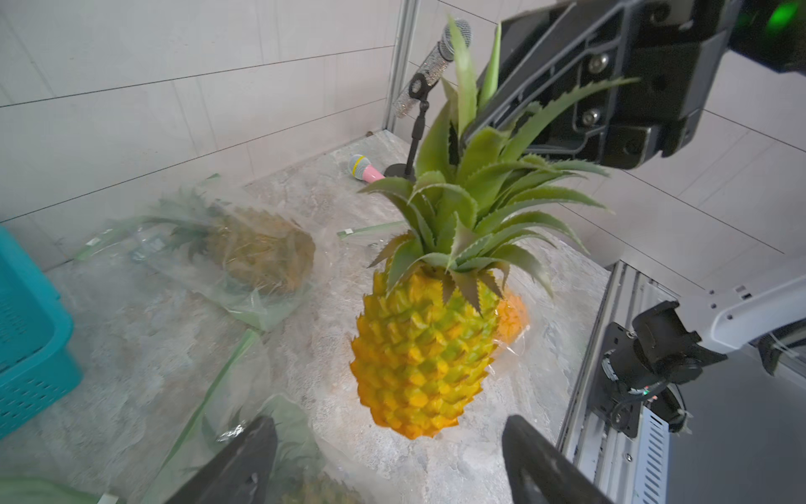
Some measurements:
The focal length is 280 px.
The fruit at (428,349) lies ahead of the gripper tips, along the gripper axis, by 6.3 cm.
The fruit at (428,349) lies to the gripper's right.
